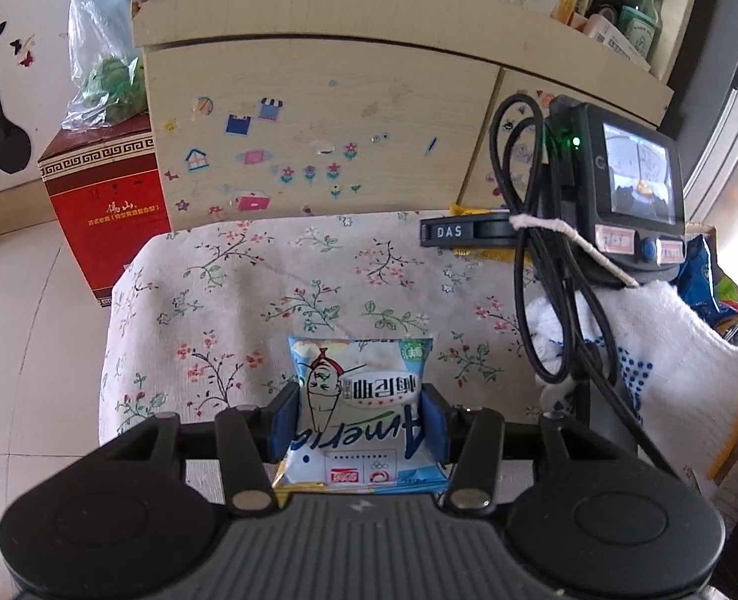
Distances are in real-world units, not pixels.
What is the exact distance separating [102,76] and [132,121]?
0.274ft

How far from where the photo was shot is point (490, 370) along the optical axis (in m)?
0.224

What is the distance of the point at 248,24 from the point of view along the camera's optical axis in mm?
181

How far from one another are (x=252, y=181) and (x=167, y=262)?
93 mm

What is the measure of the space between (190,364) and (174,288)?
6.7 centimetres

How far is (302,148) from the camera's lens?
10.49 inches

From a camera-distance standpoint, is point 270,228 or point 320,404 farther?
point 270,228

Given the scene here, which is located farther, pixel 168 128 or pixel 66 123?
pixel 66 123

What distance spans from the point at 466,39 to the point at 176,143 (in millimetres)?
230

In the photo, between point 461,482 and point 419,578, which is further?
point 461,482

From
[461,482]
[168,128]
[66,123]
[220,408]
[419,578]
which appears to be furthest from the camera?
[66,123]

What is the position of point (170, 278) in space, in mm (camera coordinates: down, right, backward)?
(-16, -142, -239)

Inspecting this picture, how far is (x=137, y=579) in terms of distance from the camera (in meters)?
0.034

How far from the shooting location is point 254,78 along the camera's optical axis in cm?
21.3

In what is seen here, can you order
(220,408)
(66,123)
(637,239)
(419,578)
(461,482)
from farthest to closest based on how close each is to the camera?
(66,123) > (220,408) > (637,239) > (461,482) > (419,578)

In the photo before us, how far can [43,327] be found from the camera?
47.4 centimetres

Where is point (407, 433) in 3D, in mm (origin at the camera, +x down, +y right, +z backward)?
(51, 15, -137)

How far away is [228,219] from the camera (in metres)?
0.296

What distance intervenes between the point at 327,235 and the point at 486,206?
0.570 feet

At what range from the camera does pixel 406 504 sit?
0.059m

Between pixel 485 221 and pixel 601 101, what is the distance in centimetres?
25.7

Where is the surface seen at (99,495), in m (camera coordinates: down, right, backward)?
(0.036, -0.050, -0.049)

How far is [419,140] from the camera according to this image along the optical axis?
11.30 inches
